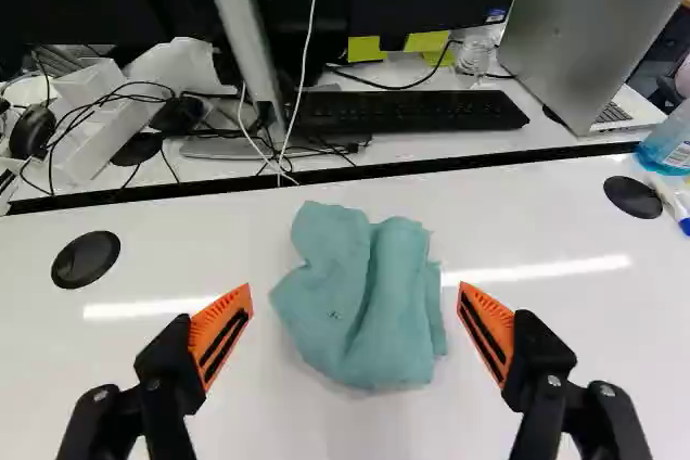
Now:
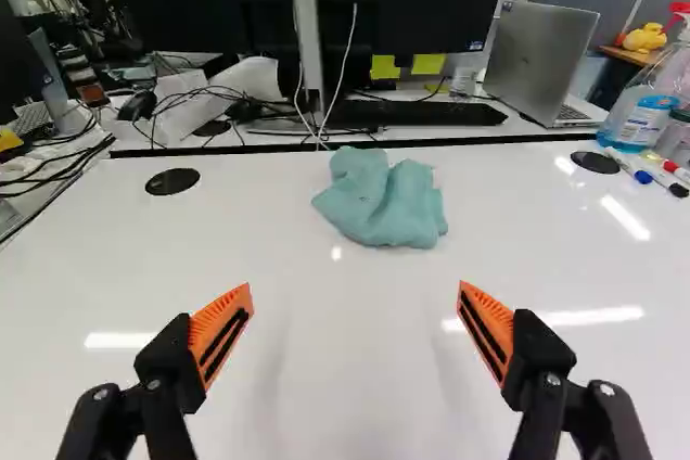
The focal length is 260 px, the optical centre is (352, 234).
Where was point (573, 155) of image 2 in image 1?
[607, 184]
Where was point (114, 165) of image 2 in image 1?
[13, 227]
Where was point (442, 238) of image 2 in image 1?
[439, 362]
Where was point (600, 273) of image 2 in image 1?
hidden
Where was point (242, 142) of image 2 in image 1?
[175, 178]
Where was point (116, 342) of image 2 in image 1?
out of view
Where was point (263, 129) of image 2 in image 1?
[202, 152]
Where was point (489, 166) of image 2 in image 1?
[502, 210]
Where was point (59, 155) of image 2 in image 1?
out of view
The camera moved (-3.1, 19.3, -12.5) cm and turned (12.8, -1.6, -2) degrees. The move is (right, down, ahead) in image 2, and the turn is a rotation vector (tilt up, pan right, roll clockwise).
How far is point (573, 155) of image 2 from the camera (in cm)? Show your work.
Same point in image 1: (607, 184)
Lens distortion: small
With the camera's turn undone = (607, 184) rotated by (-12.8, 1.6, 2) degrees = (618, 251)
Shift in y = 251 - 155 = 96 px
Pixels from centre = 251 - 234 = 17 px
Depth = (focal length * move down - pixels from centre * move ahead) / shift = (260 * 19.3 - 17 * (-12.5)) / 96 = (5018 - (-212.5)) / 96 = 5230.5 / 96 = 54.5 cm
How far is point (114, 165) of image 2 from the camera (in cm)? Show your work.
Same point in image 1: (13, 227)
Lens distortion: too large to triangulate
Estimated depth: about 49.7 cm
